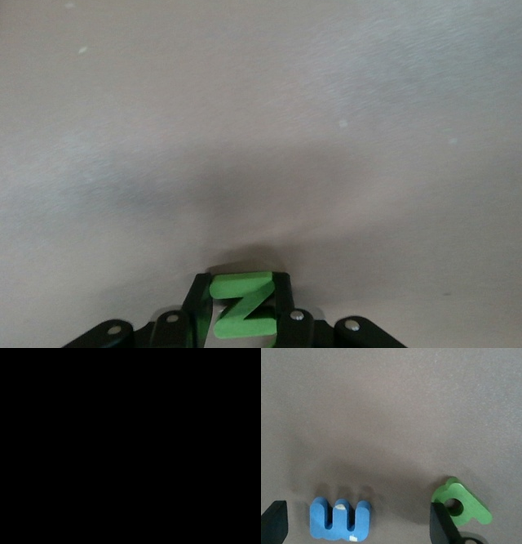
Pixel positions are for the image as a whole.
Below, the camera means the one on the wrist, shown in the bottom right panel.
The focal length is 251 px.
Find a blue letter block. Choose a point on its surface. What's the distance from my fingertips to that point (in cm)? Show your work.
Where the fingertips would meet: pixel (358, 516), depth ≈ 16.4 cm
Blue letter block: pixel (339, 518), depth ≈ 14.8 cm
Ahead = object depth - fingertip depth = 14.8 - 16.4 = -1.6 cm
Right of the fingertips ≈ -1.0 cm
Down from the fingertips ≈ -0.5 cm
Straight-line distance = sqrt(ahead^2 + right^2 + down^2) = sqrt((-1.6)^2 + (-1.0)^2 + (-0.5)^2) = 2.0 cm
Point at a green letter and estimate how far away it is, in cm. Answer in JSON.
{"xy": [461, 501], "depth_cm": 14.1}
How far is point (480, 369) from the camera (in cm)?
13.5
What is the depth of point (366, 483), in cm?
15.2
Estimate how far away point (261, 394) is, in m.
0.146
